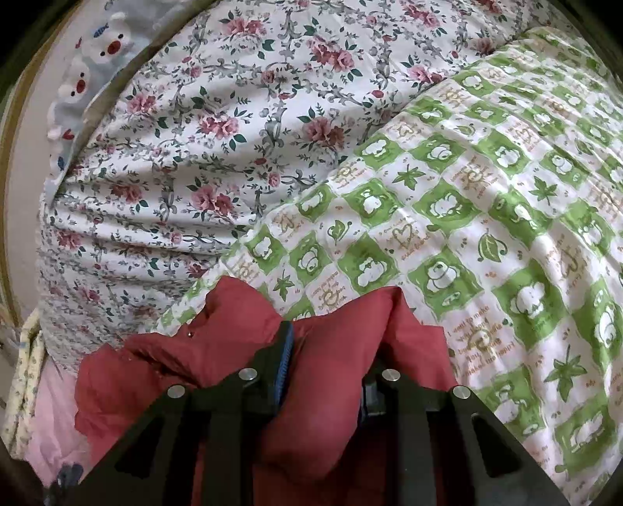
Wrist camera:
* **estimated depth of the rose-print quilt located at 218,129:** 20 centimeters.
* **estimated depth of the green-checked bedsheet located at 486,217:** 13 centimeters.
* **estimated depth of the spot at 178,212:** 24 centimeters.
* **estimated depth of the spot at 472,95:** 17 centimeters.
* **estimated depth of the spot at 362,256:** 19 centimeters.
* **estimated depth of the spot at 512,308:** 10 centimeters.
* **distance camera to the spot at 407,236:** 17 centimeters.
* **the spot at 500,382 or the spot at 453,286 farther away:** The spot at 453,286.
